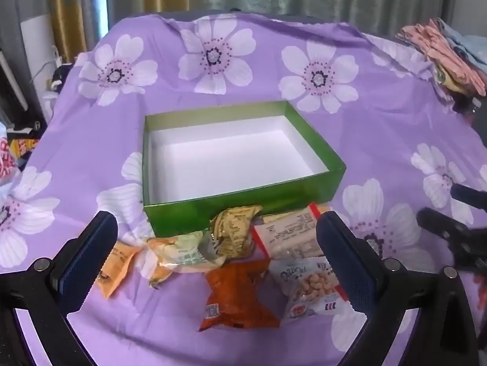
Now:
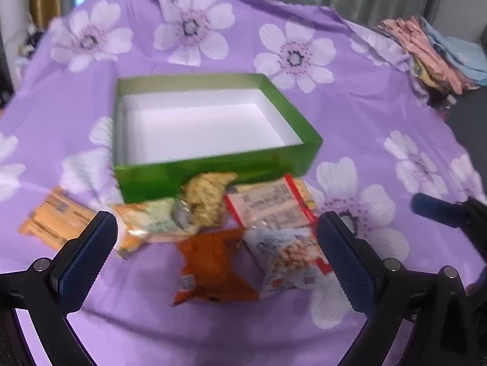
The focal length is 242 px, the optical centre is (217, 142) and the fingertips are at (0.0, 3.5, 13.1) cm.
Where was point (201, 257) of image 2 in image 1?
[226, 286]
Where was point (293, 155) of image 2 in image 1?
[317, 183]
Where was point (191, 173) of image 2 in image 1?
[219, 208]
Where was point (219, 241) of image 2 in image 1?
[243, 271]
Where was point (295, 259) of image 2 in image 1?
[315, 288]
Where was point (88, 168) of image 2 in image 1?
[120, 202]
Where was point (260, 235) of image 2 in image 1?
[284, 264]
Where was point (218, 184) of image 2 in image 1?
[243, 217]
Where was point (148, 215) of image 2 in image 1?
[177, 248]
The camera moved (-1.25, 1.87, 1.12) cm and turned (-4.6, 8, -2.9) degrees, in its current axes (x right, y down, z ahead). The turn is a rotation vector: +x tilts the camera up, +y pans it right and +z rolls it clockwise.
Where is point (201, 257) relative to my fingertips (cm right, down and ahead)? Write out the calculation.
Match in image 1: (226, 286)
Lens distortion: too large to triangulate
Depth ≈ 19.5 cm
Right of the camera ≈ -1.4 cm
Down from the camera ≈ 10.0 cm
From the fingertips = (right, down, depth) − fingertips = (-1.4, 10.0, 19.5) − (0.0, 3.5, 13.1) = (-1.4, 6.5, 6.4) cm
Is that point where the fingertips would close? no
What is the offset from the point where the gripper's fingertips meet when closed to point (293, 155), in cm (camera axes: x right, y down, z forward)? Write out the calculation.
Match in image 1: (317, 183)
Lens distortion: too large to triangulate
Depth ≈ 30.6 cm
Right of the camera ≈ 9.9 cm
Down from the camera ≈ 1.6 cm
From the fingertips = (right, down, depth) − fingertips = (9.9, 1.6, 30.6) − (0.0, 3.5, 13.1) = (9.9, -1.9, 17.5) cm
Is that point where the fingertips would close? no
